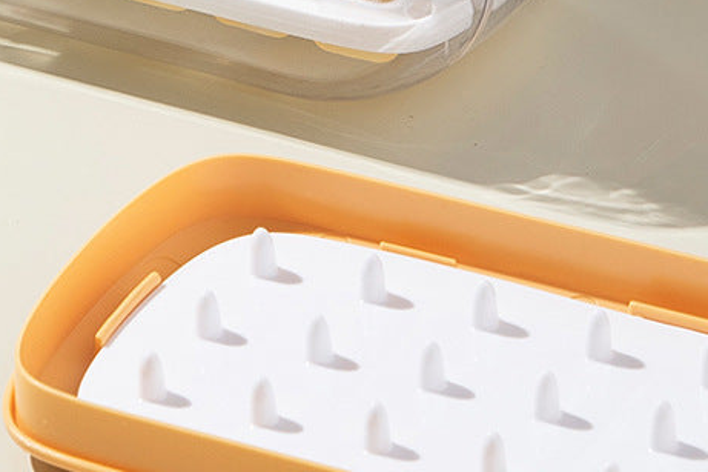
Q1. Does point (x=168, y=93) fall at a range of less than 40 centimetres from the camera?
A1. no

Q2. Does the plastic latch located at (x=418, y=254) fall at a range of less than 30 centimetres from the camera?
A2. no

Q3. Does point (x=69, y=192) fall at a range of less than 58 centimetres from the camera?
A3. no

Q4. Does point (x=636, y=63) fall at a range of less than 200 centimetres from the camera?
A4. yes

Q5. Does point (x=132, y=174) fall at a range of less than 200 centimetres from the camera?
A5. yes

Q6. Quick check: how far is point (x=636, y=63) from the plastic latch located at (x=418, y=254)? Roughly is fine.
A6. approximately 11 centimetres

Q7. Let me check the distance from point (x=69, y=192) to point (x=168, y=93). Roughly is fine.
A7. approximately 5 centimetres

